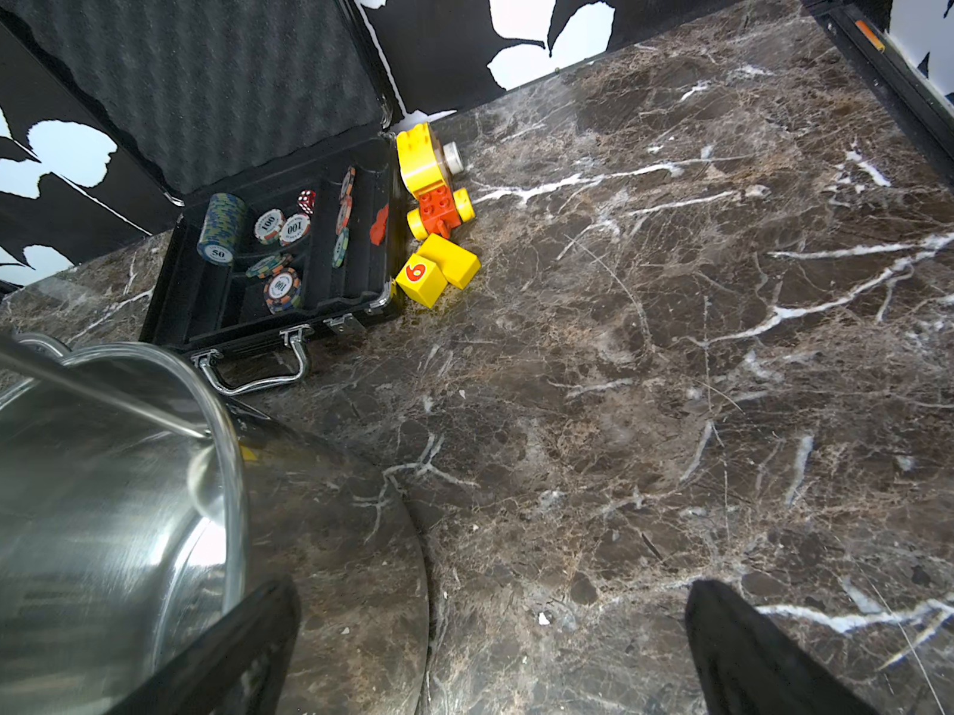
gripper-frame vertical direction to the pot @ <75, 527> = down
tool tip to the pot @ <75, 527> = 321 mm
